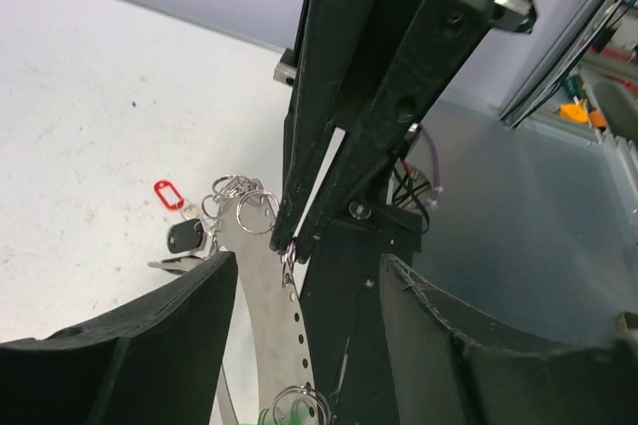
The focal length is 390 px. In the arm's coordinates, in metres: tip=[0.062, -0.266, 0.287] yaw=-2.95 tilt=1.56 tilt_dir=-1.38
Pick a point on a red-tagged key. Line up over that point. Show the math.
Red-tagged key: pixel (169, 196)
Spot straight below the gripper: (244, 413)
Error right in the image ≈ -0.123 m
Error up in the image ≈ 0.233 m
Image right, in the arm's axes = (cos(yaw), sin(yaw)) = (cos(-2.95), sin(-2.95)) = (-0.982, -0.190)
Image up, in the arm's axes = (-sin(yaw), cos(yaw)) = (0.190, -0.982)
Move = error right × image right + error up × image up = -0.123 × (-0.982, -0.190) + 0.233 × (0.190, -0.982) = (0.165, -0.205) m
New position = tip + move = (0.062, -0.266) + (0.165, -0.205) = (0.227, -0.471) m
Length of the move = √(0.165² + (-0.205)²) = 0.263 m
Already lined up (within 0.02 m)? 0.263 ≥ 0.02, so no
